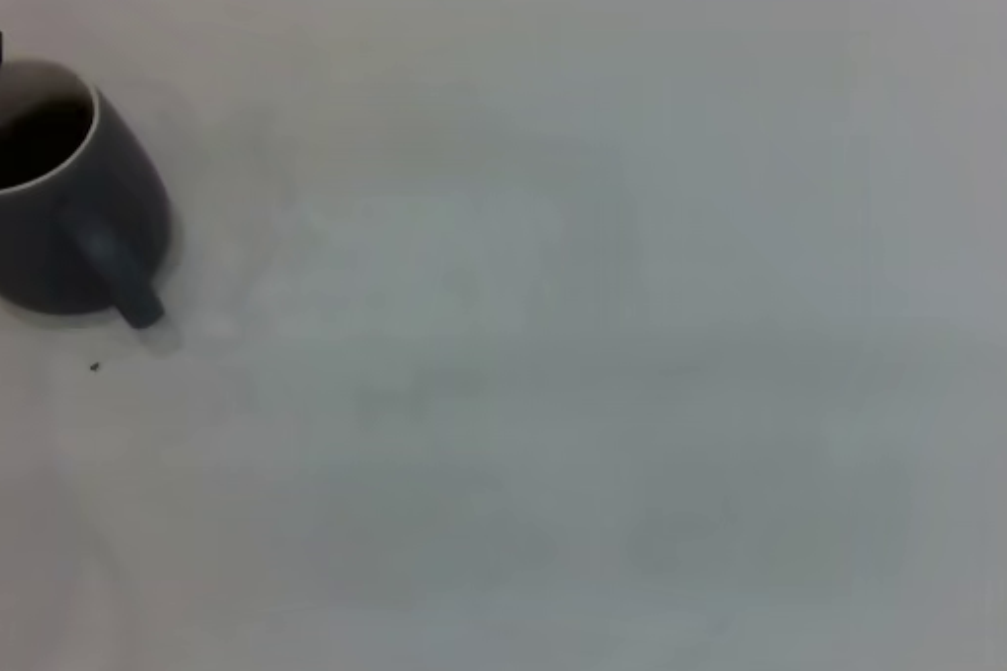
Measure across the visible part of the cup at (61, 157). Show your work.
Actual size ≈ 10.9 cm
Edges: (61, 65), (61, 313)
Size in pixels = 313 − 65 = 248 px
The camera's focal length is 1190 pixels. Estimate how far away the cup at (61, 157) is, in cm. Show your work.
Depth = focal length × actual size / size in pixels = 1190 × 10.9 / 248 = 52.3 cm
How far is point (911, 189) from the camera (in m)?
0.61
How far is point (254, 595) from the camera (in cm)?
50.3
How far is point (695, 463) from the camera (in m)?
0.53
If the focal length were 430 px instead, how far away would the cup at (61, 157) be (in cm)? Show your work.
Depth = focal length × actual size / size in pixels = 430 × 10.9 / 248 = 18.9 cm
